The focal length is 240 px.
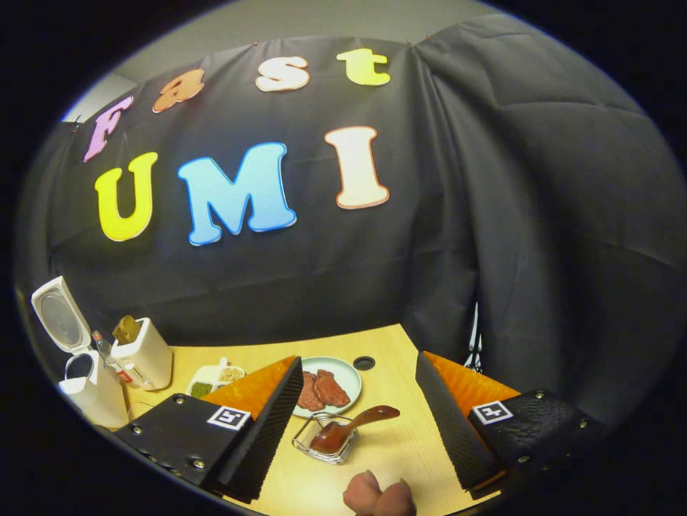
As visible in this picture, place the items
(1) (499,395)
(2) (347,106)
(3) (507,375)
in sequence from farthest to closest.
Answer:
(2) (347,106) → (3) (507,375) → (1) (499,395)

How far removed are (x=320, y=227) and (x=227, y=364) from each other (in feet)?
1.786

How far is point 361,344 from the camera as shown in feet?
1.989

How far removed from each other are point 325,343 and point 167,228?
65.1 cm

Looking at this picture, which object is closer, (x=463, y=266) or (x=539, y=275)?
(x=539, y=275)

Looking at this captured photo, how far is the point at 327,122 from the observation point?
63.0cm

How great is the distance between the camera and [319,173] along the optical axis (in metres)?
0.665

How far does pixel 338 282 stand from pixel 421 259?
0.294 m

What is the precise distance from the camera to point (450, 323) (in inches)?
30.01

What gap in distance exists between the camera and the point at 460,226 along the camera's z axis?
0.688 m

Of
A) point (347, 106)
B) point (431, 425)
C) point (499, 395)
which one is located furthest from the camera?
point (347, 106)

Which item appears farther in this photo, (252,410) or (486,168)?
(486,168)

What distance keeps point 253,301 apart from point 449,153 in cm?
85.8

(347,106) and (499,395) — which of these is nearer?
(499,395)

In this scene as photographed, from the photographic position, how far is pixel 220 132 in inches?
21.92

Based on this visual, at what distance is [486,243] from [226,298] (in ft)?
2.718

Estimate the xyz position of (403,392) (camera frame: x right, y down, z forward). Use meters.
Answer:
(0.126, 0.330, 0.409)

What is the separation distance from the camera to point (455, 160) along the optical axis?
630mm

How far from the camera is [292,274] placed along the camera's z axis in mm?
716

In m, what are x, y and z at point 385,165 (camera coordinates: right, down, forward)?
(0.132, -0.338, 0.685)

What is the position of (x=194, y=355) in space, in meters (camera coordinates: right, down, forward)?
(-0.487, 0.350, 0.565)

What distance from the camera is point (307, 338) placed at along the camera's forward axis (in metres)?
0.771

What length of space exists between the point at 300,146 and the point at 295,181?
5.20 inches
